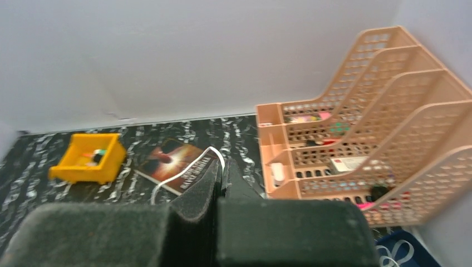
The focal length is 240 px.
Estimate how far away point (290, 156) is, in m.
0.55
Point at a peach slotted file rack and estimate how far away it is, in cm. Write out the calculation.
Location: (387, 117)
Endpoints: (341, 97), (417, 224)
Size in pixels = sqrt((417 - 341)**2 + (224 - 97)**2) = 148 px
Real size ~ 30.6 cm
Distance = focal length * real size / size in pixels = 240 * 30.6 / 148 = 49.6 cm
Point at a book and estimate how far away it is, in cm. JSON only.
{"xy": [171, 157], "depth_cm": 68.1}
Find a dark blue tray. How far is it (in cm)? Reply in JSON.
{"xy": [420, 254], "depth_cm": 43.8}
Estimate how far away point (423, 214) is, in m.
0.47
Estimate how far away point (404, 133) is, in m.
0.41
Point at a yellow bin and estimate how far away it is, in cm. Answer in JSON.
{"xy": [73, 171], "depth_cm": 61.3}
